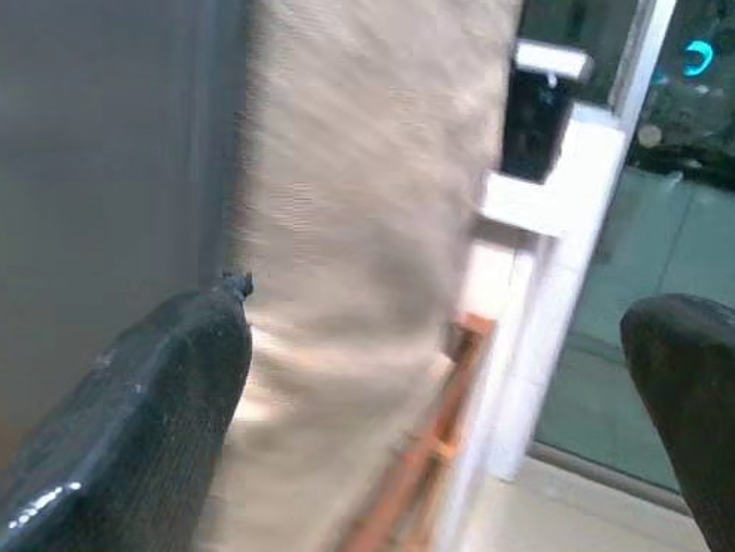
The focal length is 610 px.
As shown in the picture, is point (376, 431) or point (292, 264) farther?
point (376, 431)

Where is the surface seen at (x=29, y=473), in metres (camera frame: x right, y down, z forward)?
(-0.031, 0.018, 0.058)

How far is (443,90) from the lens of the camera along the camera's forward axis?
269mm

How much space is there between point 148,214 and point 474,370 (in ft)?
1.990

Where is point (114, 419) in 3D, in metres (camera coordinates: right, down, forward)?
(-0.025, 0.014, 0.063)

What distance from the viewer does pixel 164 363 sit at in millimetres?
72

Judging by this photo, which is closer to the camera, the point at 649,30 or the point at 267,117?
the point at 267,117

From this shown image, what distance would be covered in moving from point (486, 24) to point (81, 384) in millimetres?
300

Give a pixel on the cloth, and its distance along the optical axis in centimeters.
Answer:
(373,194), 23.7 centimeters

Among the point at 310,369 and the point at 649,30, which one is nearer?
the point at 310,369

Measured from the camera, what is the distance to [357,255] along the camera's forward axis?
0.242m

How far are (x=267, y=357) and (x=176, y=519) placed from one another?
0.155m

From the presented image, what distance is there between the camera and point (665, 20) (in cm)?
98.7

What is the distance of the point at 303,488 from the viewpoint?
0.273m

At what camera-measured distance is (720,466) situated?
0.239 ft

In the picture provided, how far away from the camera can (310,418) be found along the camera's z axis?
0.824 feet

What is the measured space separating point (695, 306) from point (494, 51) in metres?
0.303

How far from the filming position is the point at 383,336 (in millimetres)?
291
